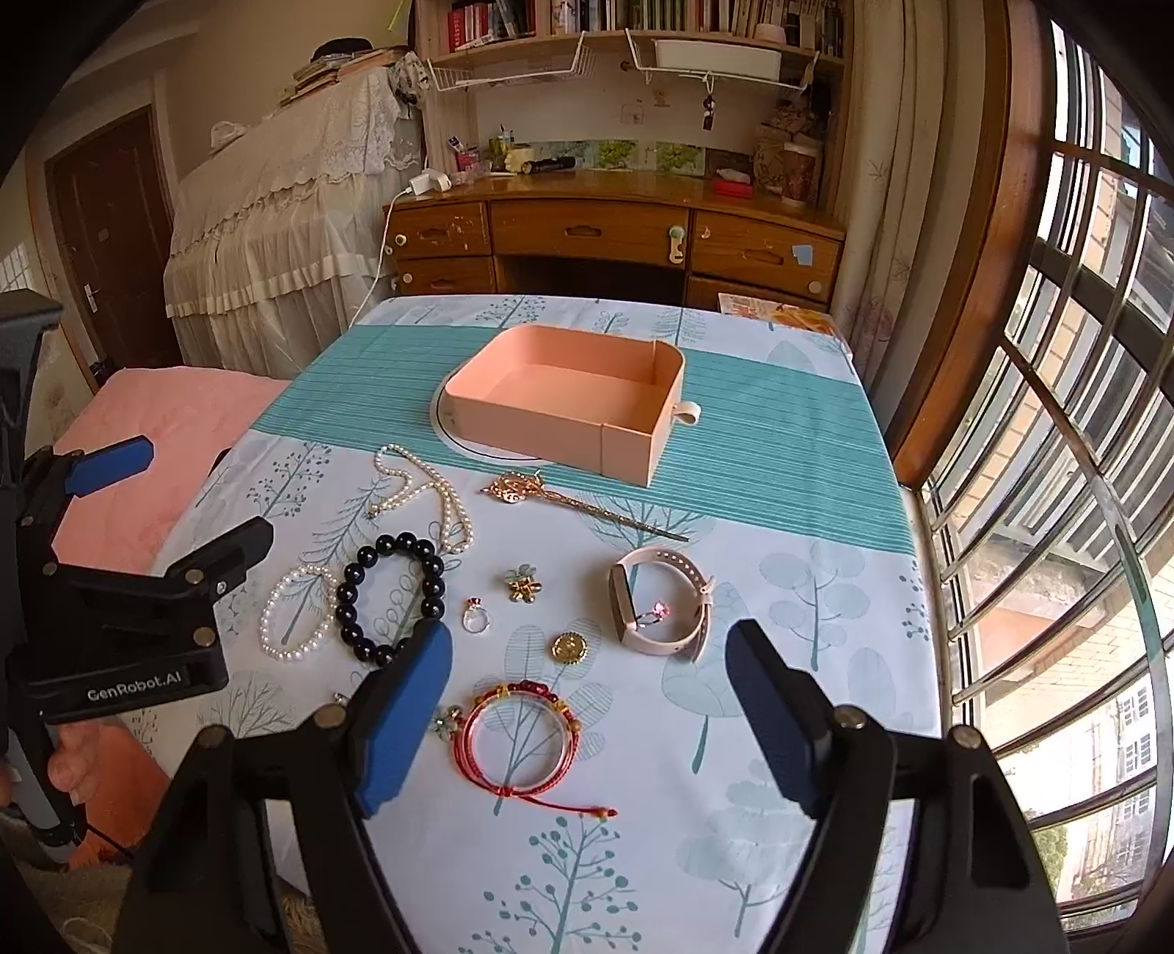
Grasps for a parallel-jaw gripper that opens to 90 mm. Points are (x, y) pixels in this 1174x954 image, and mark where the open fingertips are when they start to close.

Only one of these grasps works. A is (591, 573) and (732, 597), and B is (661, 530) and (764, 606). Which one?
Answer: A

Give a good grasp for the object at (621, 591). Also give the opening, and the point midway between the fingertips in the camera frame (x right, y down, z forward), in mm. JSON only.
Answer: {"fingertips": [[593, 588], [726, 616]], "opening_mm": 82, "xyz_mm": [42, 57, 259]}

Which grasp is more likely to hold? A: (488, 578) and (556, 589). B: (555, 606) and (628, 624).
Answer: A

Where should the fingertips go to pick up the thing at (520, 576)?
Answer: [[492, 590], [552, 574]]

